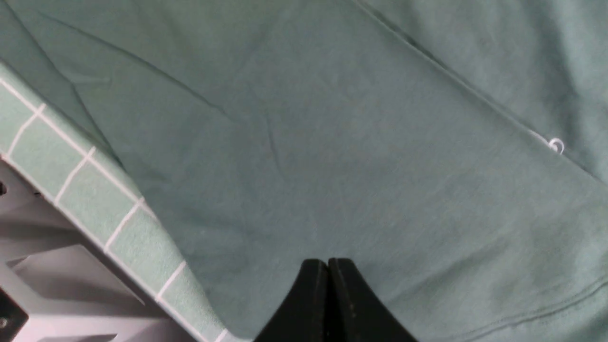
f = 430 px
Q1. Please report the distance between the lens and the point at column 284, row 303.
A1. 9.0 cm, roughly.

Q2. Please report the distance between the lens and the point at column 549, row 250.
A2. 24.9 cm, roughly.

Q3. Please report the distance between the lens and the point at column 312, row 235.
A3. 26.5 cm, roughly.

Q4. Please report the distance between the lens and the point at column 269, row 138.
A4. 26.9 cm, roughly.

Q5. Please report the distance between the lens and the point at column 261, row 79.
A5. 26.9 cm, roughly.

